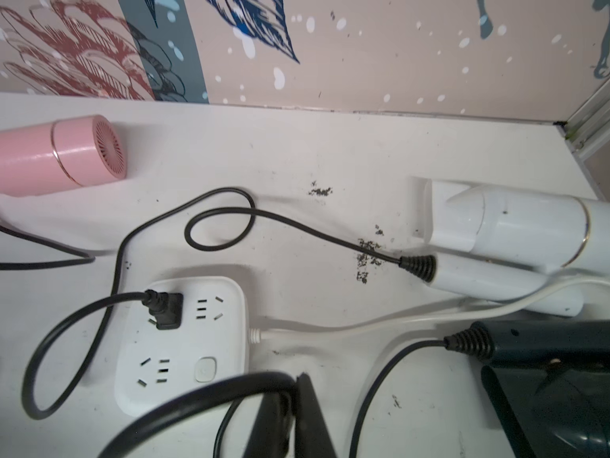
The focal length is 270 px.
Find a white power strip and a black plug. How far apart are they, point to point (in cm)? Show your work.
White power strip: pixel (170, 361), depth ≈ 20.5 cm
Black plug: pixel (162, 303), depth ≈ 19.7 cm
Gap across the image ≈ 4.3 cm
Depth gap = 20.5 − 19.7 = 0.8 cm
Distance = √(gap across the image² + depth gap²) = √(4.3² + 0.8²) = 4.4 cm
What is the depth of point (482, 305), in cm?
25.4
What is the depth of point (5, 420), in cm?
21.0
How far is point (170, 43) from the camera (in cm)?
36.7
